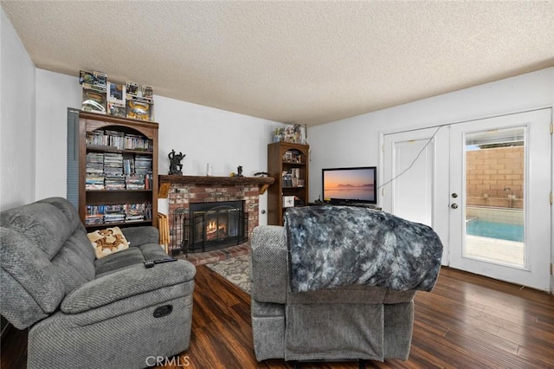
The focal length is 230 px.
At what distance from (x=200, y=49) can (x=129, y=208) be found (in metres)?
2.02

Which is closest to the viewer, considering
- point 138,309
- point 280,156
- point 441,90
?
point 138,309

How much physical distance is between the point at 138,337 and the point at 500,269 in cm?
367

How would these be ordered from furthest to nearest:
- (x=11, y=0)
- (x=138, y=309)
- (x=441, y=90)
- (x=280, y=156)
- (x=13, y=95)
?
(x=280, y=156) > (x=441, y=90) > (x=13, y=95) > (x=11, y=0) > (x=138, y=309)

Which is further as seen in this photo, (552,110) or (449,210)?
(449,210)

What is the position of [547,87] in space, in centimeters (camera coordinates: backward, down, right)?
(-238, -101, 280)

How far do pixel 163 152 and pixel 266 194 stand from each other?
1967mm

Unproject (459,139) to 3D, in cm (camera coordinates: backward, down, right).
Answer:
(-298, -58, 236)

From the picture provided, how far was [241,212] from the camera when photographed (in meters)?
4.02

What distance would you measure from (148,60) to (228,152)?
1.87 m

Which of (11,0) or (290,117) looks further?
(290,117)

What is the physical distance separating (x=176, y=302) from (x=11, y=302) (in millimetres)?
713

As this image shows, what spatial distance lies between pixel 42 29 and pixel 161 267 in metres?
2.10

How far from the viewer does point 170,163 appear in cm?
334

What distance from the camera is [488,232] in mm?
2824

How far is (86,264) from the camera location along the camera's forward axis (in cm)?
162

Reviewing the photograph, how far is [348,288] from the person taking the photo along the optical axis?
1240mm

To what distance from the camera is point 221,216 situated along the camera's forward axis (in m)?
3.79

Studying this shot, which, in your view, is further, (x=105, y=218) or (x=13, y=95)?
(x=105, y=218)

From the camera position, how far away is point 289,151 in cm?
469

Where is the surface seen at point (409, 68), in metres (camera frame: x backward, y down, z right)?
(-2.40, -1.21, 1.38)

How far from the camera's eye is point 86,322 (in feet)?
3.78

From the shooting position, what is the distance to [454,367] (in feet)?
4.61
